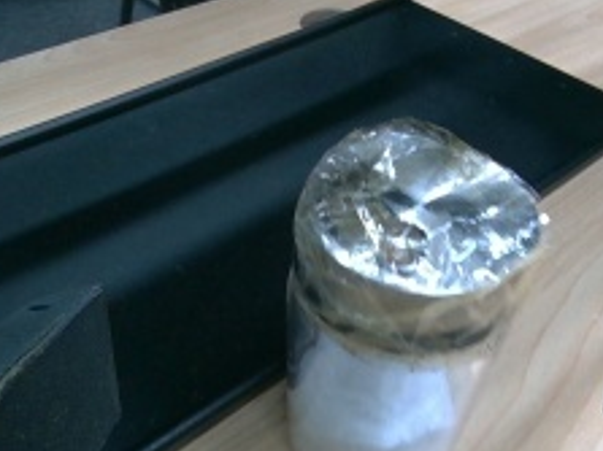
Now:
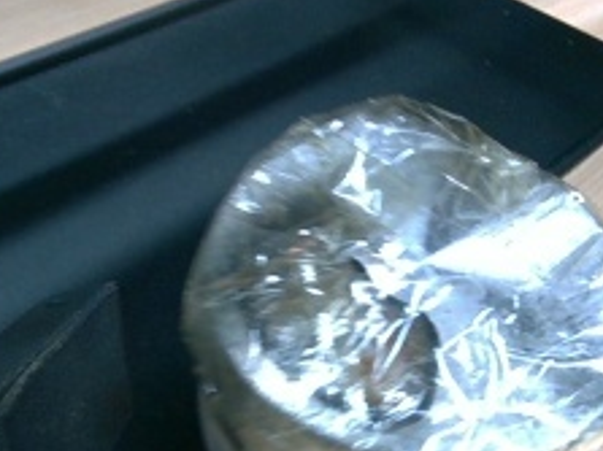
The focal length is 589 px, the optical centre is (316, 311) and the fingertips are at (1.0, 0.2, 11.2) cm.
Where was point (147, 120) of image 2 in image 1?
[217, 140]
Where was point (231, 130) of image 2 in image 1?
[288, 151]
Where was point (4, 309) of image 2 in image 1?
[113, 282]
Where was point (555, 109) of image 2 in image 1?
[546, 138]
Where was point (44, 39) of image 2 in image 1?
[137, 80]
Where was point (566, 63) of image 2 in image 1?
[558, 102]
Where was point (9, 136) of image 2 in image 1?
[116, 155]
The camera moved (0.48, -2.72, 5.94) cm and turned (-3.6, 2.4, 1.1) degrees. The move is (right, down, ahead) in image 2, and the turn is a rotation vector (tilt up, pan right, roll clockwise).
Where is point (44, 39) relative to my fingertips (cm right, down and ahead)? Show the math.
In image 1: (137, 80)
Lens distortion: small
With the camera's turn undone = (137, 80) rotated by (3.6, -2.4, -1.1) degrees = (99, 36)
Disparity in x = 99 - 44 = 55 px
Pixels from centre = 99 - 316 = -217 px
Depth = (focal length * move right - pixels from centre * move ahead) / disparity = (589 * 0.48 - (-217) * 5.94) / 55 = (282.72 - (-1288.98)) / 55 = 1571.7 / 55 = 28.6 cm
Right of the camera ≈ -13.3 cm
Down from the camera ≈ -13.3 cm
Offset = (right, down, depth) - fingertips = (-13.3, -13.3, 28.6) - (1.0, 0.2, 11.2) = (-14.3, -13.5, 17.4) cm
Would closing now pinch that exact spot? no
